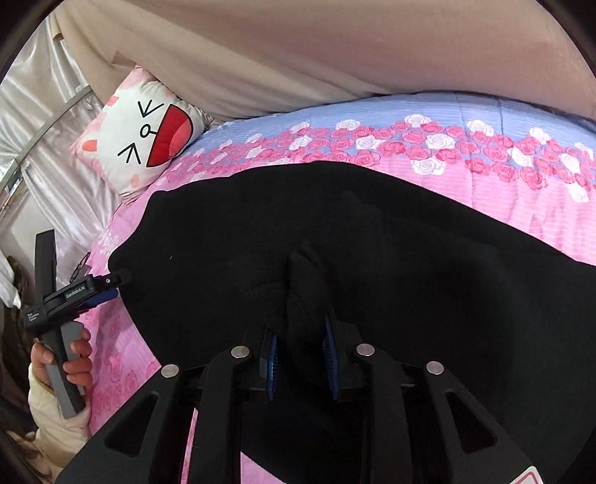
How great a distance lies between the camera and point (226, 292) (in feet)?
0.59

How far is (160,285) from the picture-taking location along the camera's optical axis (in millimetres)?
217

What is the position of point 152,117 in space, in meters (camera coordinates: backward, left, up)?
(-0.469, 0.400, 0.368)

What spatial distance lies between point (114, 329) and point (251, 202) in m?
0.26

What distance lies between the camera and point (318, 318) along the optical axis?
0.11m

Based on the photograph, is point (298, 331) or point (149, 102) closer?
point (298, 331)

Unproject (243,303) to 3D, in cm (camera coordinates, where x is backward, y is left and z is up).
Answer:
(-16.9, 4.0, -4.0)

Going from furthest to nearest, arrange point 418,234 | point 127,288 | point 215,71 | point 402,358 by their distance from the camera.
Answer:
point 215,71
point 127,288
point 418,234
point 402,358

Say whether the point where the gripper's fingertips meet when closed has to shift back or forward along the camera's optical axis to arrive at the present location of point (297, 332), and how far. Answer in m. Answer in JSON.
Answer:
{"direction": "back", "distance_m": 0.020}

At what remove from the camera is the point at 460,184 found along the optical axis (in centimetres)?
16.5

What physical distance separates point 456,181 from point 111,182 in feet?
2.59

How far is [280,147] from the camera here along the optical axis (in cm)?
33.4

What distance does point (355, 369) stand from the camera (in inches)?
2.78

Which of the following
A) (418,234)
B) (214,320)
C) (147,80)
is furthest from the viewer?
(147,80)

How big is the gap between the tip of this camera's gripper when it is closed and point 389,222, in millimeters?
90

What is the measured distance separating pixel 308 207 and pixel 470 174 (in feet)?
0.53

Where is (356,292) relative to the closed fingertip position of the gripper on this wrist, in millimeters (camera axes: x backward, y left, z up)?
(-7, -35, 11)

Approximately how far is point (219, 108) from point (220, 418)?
2.061ft

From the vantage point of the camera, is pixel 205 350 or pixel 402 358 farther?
pixel 205 350

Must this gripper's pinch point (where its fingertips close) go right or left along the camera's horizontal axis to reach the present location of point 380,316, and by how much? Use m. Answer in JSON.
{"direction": "right", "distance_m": 0.046}

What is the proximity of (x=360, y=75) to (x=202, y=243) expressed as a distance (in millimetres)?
336

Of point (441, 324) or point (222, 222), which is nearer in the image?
point (441, 324)

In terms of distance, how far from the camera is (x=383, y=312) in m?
0.12

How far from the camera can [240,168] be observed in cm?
34.1

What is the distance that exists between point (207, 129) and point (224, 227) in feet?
1.83

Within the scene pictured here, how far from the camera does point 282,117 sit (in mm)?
425

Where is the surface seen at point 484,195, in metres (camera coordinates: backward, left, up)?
(-0.148, -0.162, 0.047)
